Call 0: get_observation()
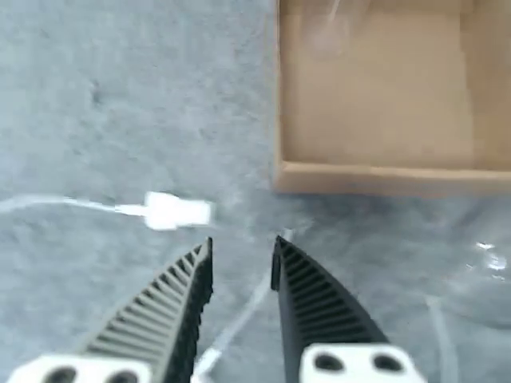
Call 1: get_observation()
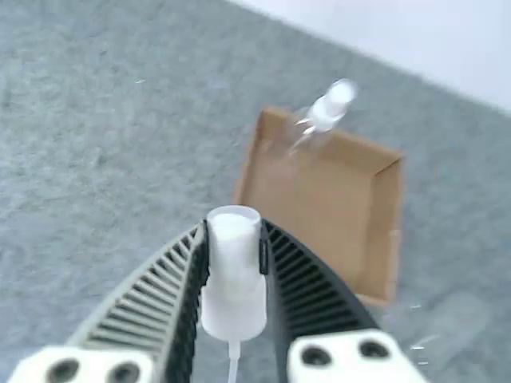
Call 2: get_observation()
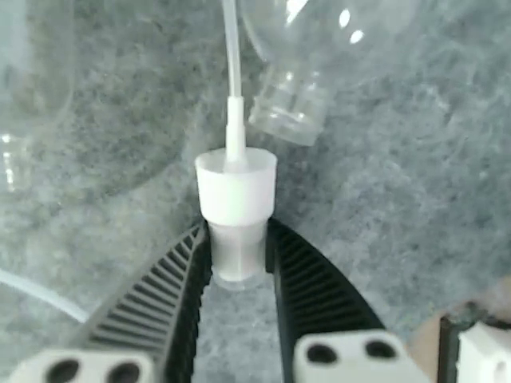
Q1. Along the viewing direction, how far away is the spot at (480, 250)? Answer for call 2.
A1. About 5.7 inches from the camera.

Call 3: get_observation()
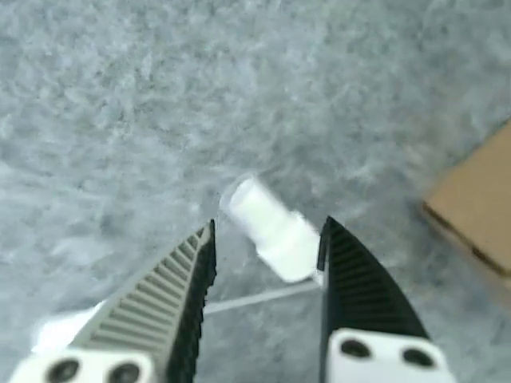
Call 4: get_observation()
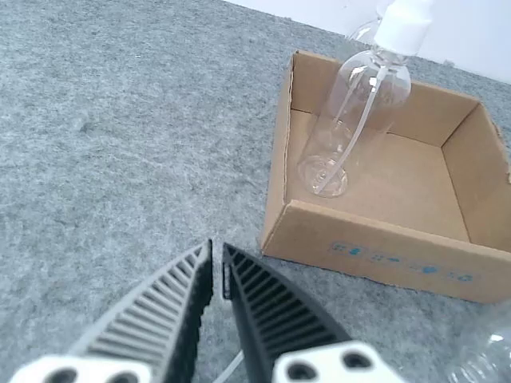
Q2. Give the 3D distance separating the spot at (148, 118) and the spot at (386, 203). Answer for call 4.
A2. About 9.8 inches apart.

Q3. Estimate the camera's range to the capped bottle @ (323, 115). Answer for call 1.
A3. It's about 11.2 inches away.

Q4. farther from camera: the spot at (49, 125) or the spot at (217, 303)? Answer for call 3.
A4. The more distant is the spot at (217, 303).

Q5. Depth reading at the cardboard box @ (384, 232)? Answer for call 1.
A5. Approximately 13.7 inches.

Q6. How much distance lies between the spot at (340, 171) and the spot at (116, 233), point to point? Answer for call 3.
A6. Around 3.8 inches.

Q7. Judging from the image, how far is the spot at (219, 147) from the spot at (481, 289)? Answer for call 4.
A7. That's roughly 9.8 inches.

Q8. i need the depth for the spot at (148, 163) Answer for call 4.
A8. It's about 12.6 inches away.

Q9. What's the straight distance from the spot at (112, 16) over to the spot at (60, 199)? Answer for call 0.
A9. ~4.8 inches

